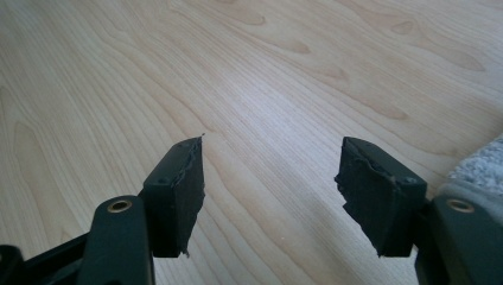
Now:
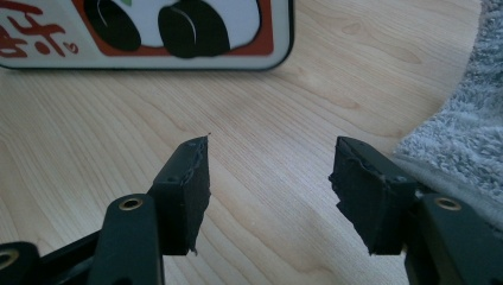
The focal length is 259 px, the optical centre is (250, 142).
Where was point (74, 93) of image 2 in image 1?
[101, 83]
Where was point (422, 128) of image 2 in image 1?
[490, 152]
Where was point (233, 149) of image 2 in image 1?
[264, 155]
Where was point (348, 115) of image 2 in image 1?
[394, 127]
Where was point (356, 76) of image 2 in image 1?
[405, 83]
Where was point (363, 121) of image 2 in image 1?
[412, 135]
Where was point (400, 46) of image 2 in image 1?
[460, 51]
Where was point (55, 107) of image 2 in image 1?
[82, 97]
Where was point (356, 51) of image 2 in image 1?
[407, 54]
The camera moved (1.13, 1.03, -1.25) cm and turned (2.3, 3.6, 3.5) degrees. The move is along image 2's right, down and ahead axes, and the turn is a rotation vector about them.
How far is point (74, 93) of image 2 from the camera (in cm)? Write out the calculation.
In image 1: (101, 83)
Lens distortion: small
Without the rotation = (101, 83) rotated by (-2.3, -3.6, -3.5) degrees = (77, 102)
Shift in y = 102 - 93 = 9 px, too small to triangulate
Estimated depth ~ 23.7 cm
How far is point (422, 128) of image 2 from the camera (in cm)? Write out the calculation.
In image 1: (490, 152)
Lens distortion: small
Without the rotation = (490, 152) rotated by (-2.3, -3.6, -3.5) degrees = (462, 148)
Shift in x = 462 - 422 = 40 px
Pixels from centre = 462 - 250 = 212 px
Depth = (focal length * move right - pixels from centre * move ahead) / shift = (259 * 1.13 - 212 * (-1.25)) / 40 = (292.67 - (-265)) / 40 = 557.67 / 40 = 13.9 cm
